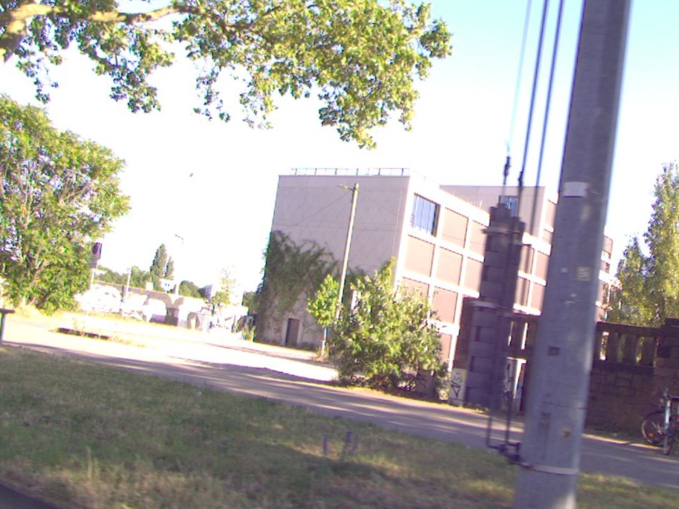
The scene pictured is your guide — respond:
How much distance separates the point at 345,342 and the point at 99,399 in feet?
27.3

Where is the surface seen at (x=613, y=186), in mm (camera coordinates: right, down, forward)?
(2337, -570, 6055)

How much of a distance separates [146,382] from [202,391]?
101 centimetres

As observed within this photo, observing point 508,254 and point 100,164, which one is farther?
point 100,164

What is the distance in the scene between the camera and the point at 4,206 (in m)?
35.6

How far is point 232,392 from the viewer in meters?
12.8

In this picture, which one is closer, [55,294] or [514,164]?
[514,164]

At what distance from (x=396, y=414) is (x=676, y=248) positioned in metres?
16.1

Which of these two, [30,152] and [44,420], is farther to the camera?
[30,152]

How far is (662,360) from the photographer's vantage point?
13.7 meters

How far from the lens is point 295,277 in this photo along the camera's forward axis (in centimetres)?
6482

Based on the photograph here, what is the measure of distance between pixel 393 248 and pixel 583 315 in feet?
174

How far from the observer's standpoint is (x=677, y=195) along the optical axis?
26010 millimetres

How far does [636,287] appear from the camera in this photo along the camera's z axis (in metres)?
25.1

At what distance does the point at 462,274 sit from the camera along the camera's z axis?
65.6 m

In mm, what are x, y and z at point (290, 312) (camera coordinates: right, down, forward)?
(-3959, 4938, 64719)

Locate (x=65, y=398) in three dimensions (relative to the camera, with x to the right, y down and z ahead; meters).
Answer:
(-3.22, 1.68, 9.33)

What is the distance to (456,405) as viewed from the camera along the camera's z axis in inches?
640

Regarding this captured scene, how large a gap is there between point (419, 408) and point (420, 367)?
272 cm

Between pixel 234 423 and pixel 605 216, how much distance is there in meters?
4.78

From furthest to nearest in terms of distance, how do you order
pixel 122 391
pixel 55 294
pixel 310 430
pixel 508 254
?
pixel 55 294 > pixel 122 391 > pixel 310 430 > pixel 508 254

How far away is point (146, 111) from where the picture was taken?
23293 millimetres

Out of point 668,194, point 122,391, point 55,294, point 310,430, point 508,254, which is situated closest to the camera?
point 508,254
